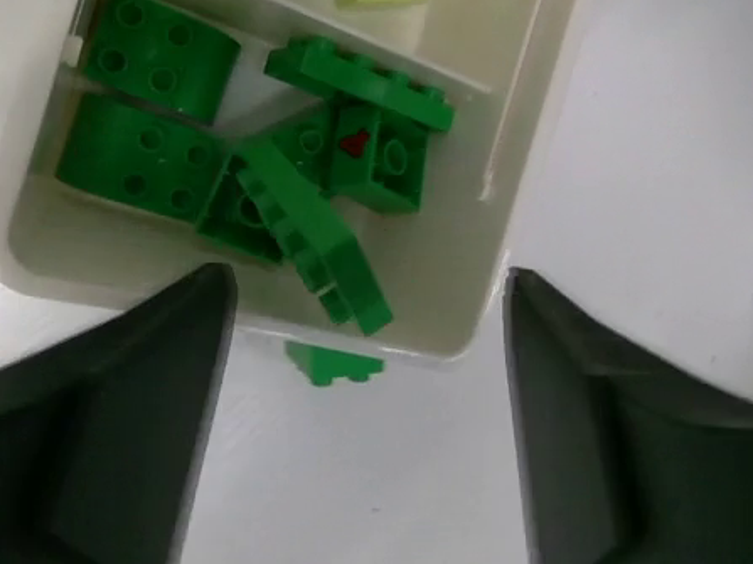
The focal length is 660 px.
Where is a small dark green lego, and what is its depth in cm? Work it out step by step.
Pixel: (154, 51)
Edge pixels: (96, 28), (226, 80)
Apparent span = √((226 − 96)² + (80 − 28)²) = 140 px
True span ≈ 4.5 cm
Depth = focal length × true span / apparent span = 660 × 4.5 / 140 = 21.2 cm
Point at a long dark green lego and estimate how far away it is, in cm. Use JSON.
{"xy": [310, 66], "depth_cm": 21.5}
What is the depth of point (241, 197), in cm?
21.4
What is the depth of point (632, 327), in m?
0.364
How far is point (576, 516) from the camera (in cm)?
8.6
